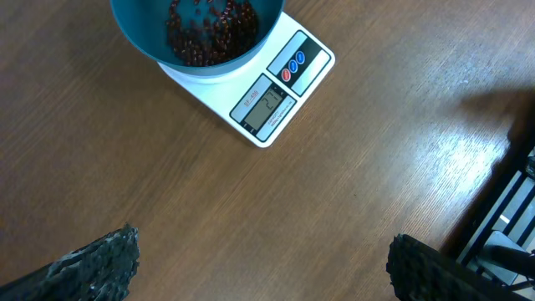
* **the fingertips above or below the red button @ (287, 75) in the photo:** below
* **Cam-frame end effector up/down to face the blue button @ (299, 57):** up
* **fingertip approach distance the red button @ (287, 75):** 27.2 centimetres
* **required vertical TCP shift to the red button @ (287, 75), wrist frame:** up: 0.8 centimetres
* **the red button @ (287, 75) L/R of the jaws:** right
